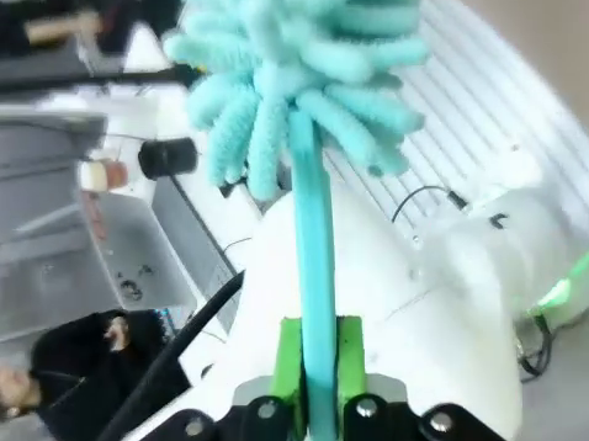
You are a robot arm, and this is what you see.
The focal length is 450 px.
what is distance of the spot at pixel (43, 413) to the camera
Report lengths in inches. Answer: approx. 47 in
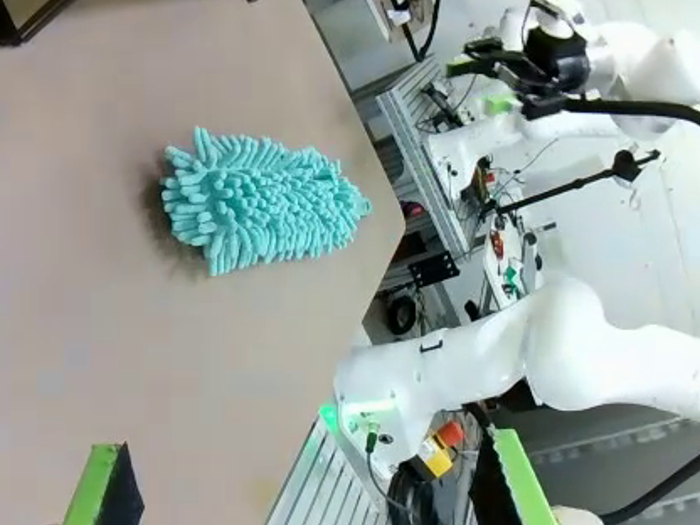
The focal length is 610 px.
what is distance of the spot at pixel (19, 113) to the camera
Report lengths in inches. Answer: approx. 14 in
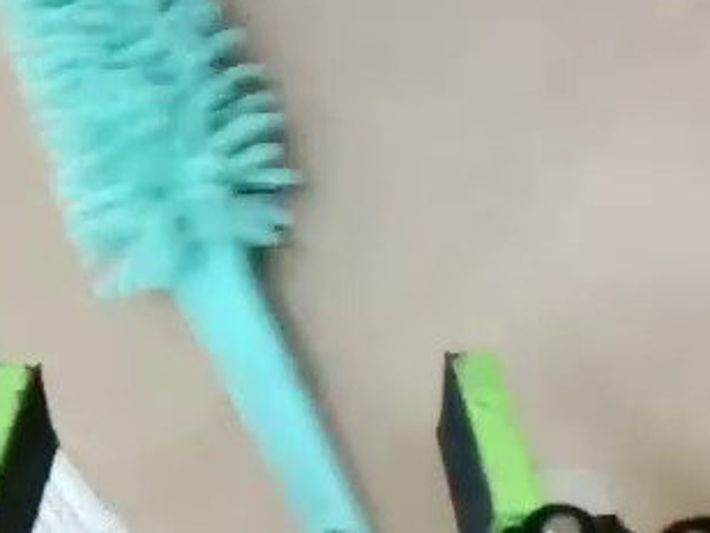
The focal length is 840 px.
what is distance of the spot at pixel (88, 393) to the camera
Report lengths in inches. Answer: approx. 16 in
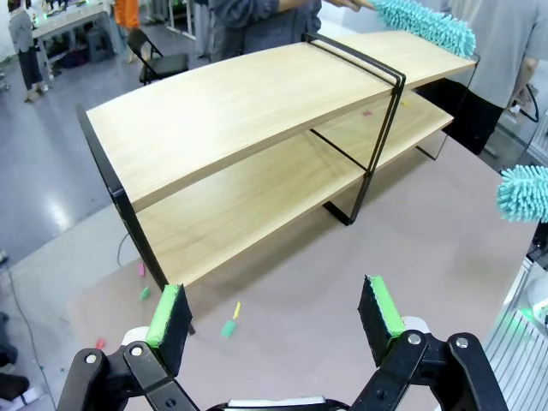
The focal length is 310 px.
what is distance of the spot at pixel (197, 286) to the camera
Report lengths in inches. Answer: approx. 22 in
